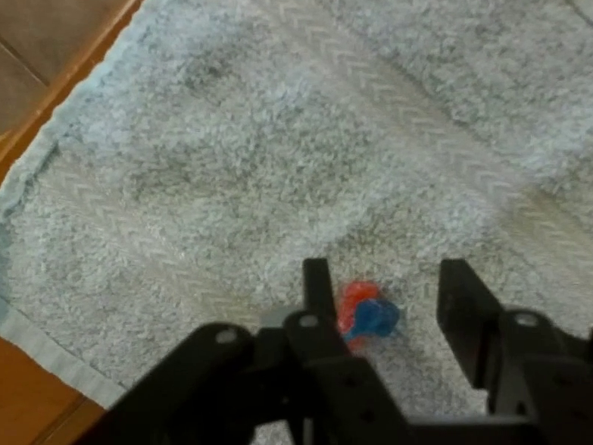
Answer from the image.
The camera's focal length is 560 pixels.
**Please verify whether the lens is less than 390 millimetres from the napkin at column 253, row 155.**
Yep

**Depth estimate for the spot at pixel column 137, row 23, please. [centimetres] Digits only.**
18.6

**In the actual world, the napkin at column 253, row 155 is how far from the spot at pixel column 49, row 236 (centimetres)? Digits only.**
8.2

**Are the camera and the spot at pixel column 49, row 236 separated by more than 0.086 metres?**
Yep

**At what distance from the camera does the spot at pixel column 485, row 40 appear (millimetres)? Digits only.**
182

